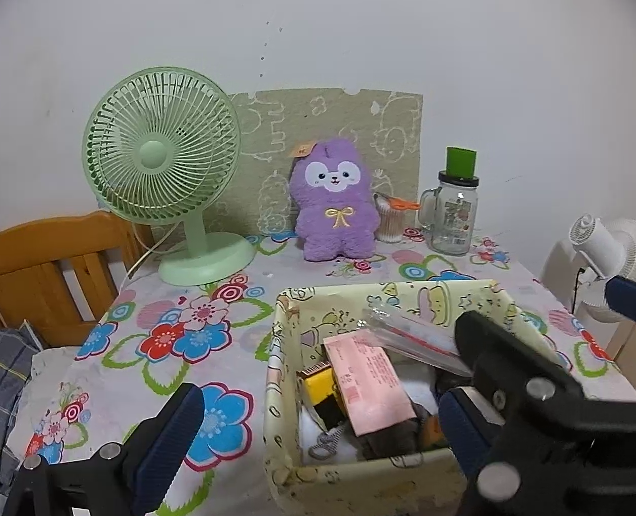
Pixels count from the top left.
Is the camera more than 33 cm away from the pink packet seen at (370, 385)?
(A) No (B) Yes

(A)

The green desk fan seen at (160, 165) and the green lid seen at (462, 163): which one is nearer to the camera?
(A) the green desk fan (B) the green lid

(A)

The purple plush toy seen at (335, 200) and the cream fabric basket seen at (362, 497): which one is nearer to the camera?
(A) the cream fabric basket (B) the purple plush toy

(A)

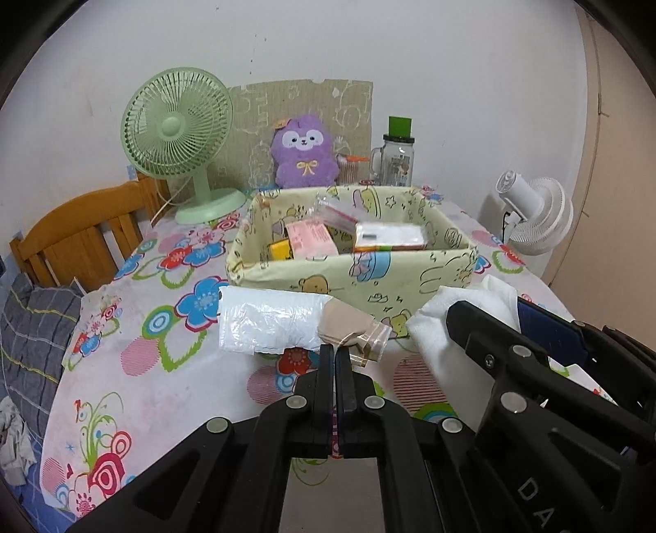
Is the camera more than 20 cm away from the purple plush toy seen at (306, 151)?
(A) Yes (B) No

(A)

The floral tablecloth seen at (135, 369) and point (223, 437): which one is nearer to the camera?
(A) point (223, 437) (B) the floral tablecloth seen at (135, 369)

(A)

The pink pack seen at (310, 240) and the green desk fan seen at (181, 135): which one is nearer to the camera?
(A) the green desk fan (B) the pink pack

(B)

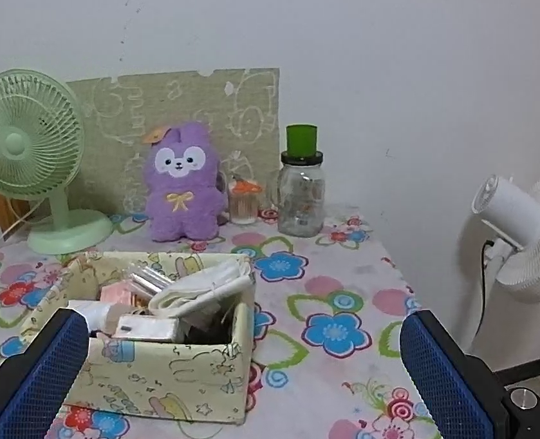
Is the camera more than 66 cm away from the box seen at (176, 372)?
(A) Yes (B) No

(B)

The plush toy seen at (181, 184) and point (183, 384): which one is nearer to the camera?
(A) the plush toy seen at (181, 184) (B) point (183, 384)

(B)

